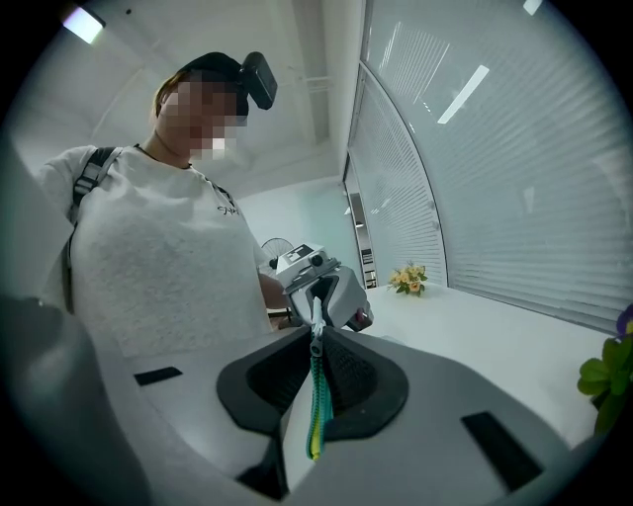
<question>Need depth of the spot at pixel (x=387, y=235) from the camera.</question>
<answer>116.0 cm from the camera.</answer>
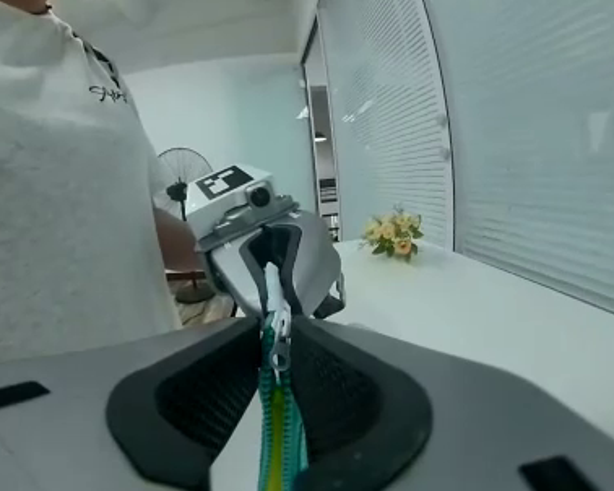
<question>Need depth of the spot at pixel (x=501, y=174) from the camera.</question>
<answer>48.5 cm from the camera.</answer>
